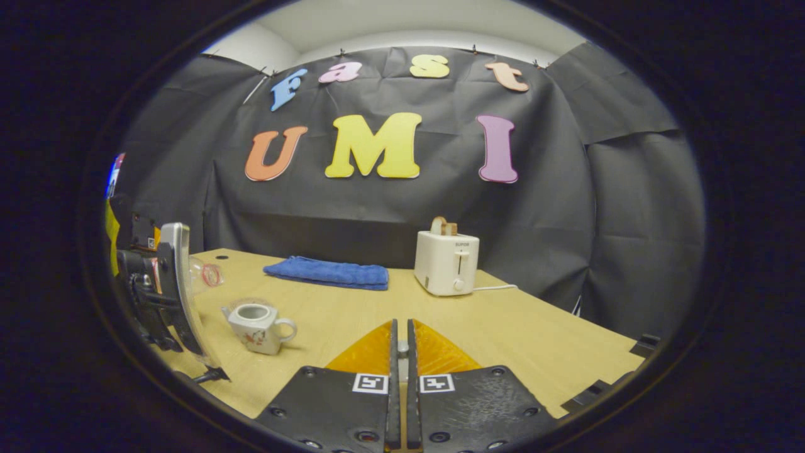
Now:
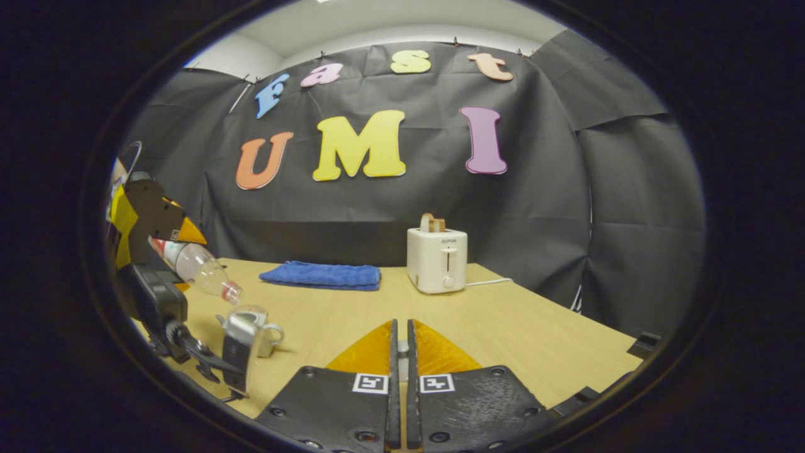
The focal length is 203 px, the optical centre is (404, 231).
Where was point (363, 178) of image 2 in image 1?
[376, 178]
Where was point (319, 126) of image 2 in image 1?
[335, 123]
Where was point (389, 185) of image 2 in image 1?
[402, 186]
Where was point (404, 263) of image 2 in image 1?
[411, 265]
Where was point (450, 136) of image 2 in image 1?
[465, 143]
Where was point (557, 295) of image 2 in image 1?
[560, 302]
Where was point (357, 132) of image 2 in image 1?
[373, 132]
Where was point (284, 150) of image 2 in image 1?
[297, 144]
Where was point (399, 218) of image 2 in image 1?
[410, 219]
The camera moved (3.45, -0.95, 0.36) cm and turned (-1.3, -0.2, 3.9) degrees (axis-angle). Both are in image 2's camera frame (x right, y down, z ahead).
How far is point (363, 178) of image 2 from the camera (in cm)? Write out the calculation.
Match in image 1: (376, 178)
Lens distortion: too large to triangulate
Depth by eye ≈ 69.2 cm
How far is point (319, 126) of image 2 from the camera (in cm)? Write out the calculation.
Match in image 1: (335, 123)
Lens distortion: too large to triangulate
Depth by eye ≈ 70.2 cm
